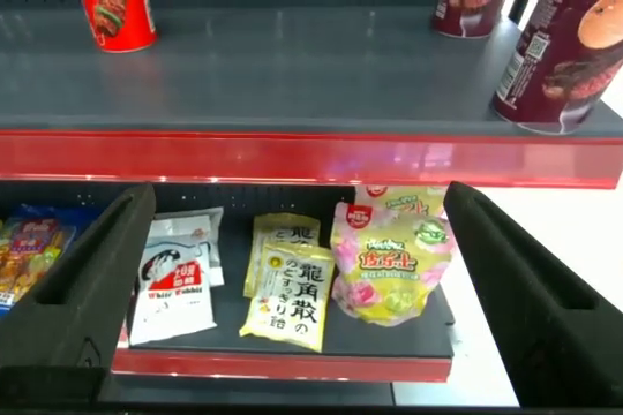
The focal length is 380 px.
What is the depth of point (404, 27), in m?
0.428
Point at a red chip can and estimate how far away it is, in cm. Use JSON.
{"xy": [125, 36], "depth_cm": 38.5}
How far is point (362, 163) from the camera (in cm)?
28.5
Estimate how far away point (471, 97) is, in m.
0.311
